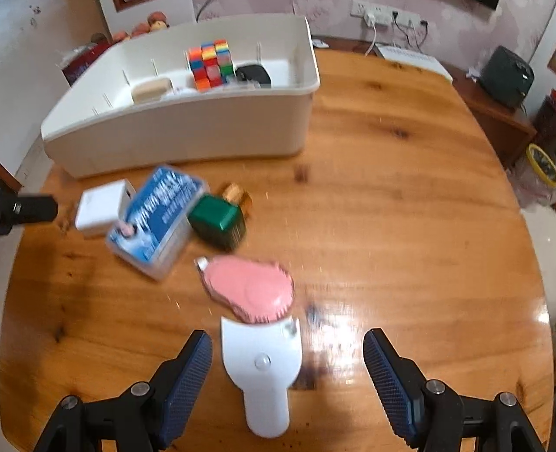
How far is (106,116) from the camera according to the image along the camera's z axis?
18.7 centimetres

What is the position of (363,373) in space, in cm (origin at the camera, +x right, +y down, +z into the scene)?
(6.0, 10.2, 16.1)

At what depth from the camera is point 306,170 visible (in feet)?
0.82

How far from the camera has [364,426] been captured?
0.14 m

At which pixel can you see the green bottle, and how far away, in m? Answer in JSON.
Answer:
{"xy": [218, 219], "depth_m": 0.183}

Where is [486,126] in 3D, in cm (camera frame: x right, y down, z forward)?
(96.9, -52.1, 93.1)

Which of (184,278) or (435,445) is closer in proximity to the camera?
(435,445)

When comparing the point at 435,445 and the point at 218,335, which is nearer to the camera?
the point at 435,445

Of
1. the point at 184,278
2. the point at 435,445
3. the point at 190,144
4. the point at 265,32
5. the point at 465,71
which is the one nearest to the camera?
the point at 435,445

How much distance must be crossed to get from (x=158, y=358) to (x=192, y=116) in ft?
0.63

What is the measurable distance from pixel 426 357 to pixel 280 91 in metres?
0.23

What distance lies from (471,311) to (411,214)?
0.10 meters

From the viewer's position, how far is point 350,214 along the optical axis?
225 mm

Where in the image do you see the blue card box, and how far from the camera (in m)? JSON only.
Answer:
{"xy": [157, 222], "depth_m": 0.189}

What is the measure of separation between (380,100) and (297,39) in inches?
5.89

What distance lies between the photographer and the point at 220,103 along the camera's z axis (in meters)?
0.19

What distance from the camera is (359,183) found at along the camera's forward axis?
9.52 inches

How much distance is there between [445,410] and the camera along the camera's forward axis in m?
0.05

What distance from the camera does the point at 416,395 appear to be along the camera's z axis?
0.06 m

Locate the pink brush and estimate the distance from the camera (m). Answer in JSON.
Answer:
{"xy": [248, 291], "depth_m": 0.178}
